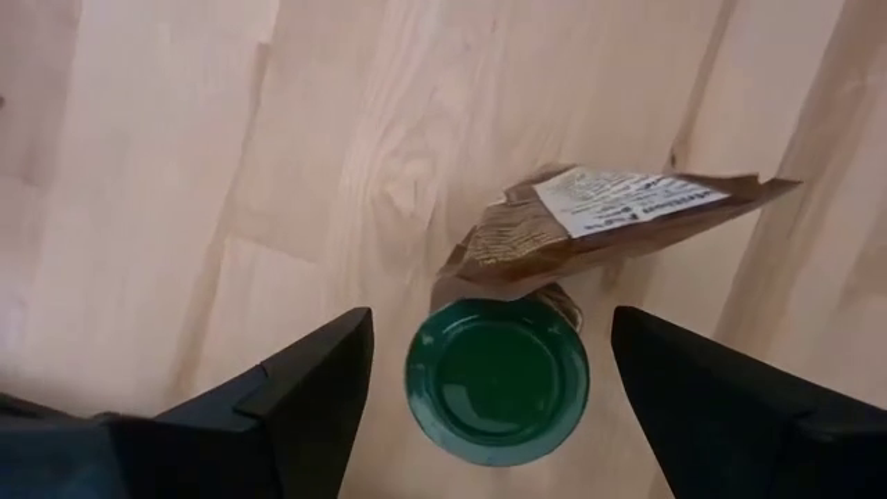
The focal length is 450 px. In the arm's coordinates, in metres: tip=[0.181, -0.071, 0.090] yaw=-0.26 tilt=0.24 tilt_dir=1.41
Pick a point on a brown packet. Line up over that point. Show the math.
Brown packet: at (519, 251)
Going straight down, the gripper lands at: (488, 332)
Error right in the image ≈ 0.007 m
Error up in the image ≈ 0.020 m
Image right, in the arm's axes = (cos(yaw), sin(yaw)) = (cos(-0.26), sin(-0.26)) = (0.966, -0.257)
Image up, in the arm's axes = (-sin(yaw), cos(yaw)) = (0.257, 0.966)
Move = error right · image right + error up · image up = 0.007 · (0.966, -0.257) + 0.020 · (0.257, 0.966) = (0.012, 0.018) m
Goal = tip + move = (0.181, -0.071) + (0.012, 0.018) = (0.193, -0.053) m
Length of the move = √(0.012² + 0.018²) = 0.022 m
Lined up before moving (within 0.02 m)? 0.022 ≥ 0.02, so no
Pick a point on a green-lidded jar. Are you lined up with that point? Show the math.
Green-lidded jar: at (496, 361)
Going straight down, the gripper lands at: (488, 332)
Error right in the image ≈ 0.001 m
Error up in the image ≈ -0.004 m
Image right, in the arm's axes = (cos(yaw), sin(yaw)) = (cos(-0.26), sin(-0.26)) = (0.966, -0.257)
Image up, in the arm's axes = (-sin(yaw), cos(yaw)) = (0.257, 0.966)
Move = error right · image right + error up · image up = 0.001 · (0.966, -0.257) + (-0.004) · (0.257, 0.966) = (0.000, -0.004) m
Goal = tip + move = (0.181, -0.071) + (0.000, -0.004) = (0.181, -0.075) m
Length of the move = √(0.000² + (-0.004)²) = 0.004 m
Lined up (within 0.02 m)? 0.004 < 0.02, so yes
